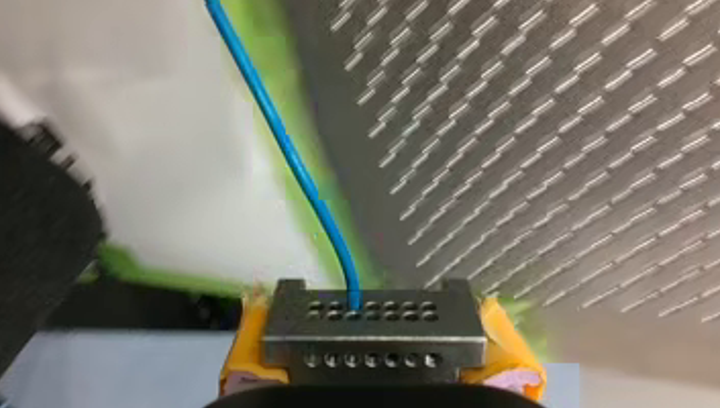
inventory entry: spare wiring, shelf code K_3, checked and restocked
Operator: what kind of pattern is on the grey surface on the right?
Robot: it has rows of short, shiny slanted dashes.
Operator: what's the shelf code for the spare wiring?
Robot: K_3
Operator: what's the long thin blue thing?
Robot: it looks like a blue cable or a thin tube.
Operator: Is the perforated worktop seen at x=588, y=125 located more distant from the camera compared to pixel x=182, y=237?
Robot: no
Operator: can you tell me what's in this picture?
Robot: a blue cable runs down to a metal block with small round holes and orange wrapping on its sides, with a white area edged in green on the left and a patterned grey surface on the right.
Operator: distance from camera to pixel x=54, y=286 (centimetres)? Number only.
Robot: 54.3
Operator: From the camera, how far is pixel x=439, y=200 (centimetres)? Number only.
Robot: 34.6
